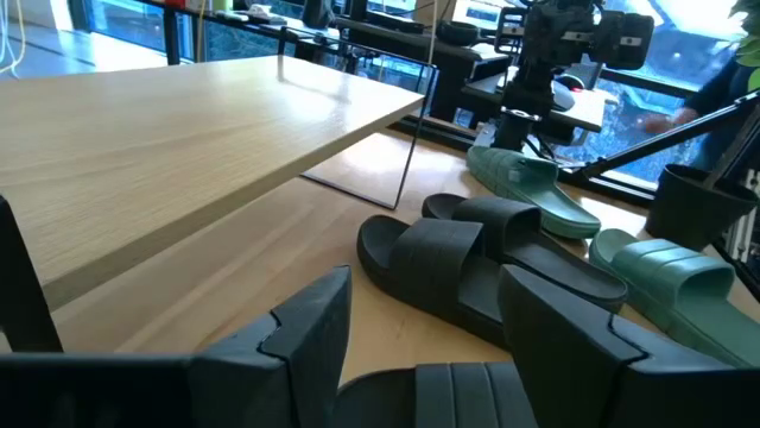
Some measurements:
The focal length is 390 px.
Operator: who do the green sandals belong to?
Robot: can't tell from the photo
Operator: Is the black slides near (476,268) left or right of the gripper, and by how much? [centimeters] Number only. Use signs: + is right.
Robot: +8.2
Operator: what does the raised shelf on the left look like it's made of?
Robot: the top looks like light wood or a wood-effect board.
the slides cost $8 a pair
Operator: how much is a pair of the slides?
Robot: $8
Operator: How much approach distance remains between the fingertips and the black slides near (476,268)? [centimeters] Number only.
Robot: 24.8
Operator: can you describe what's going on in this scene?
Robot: a gripper is reaching over a wooden surface with black and green slide sandals on it. there's a raised wood-look shelf on the left and a dark pot on the right. behind them are some black equipment, cluttered desks and big windows.
